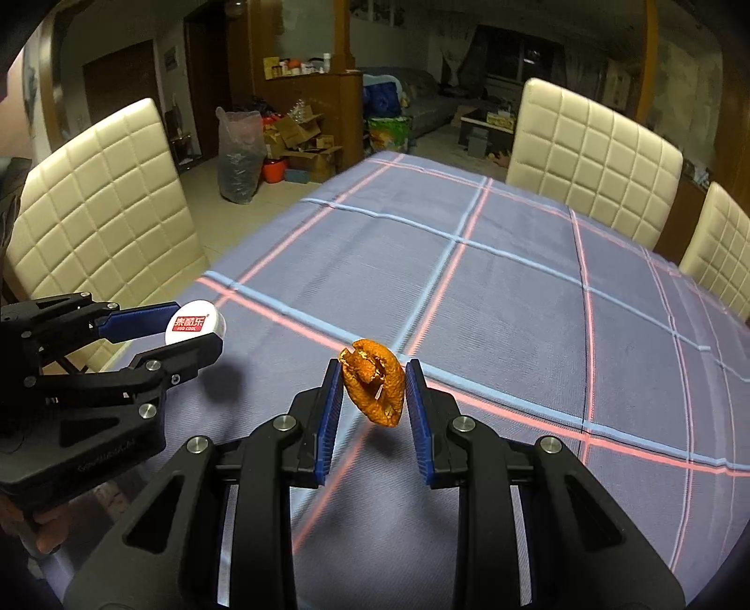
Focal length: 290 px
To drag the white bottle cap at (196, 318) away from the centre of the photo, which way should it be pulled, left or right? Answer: Left
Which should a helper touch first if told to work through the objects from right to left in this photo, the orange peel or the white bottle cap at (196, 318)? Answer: The orange peel
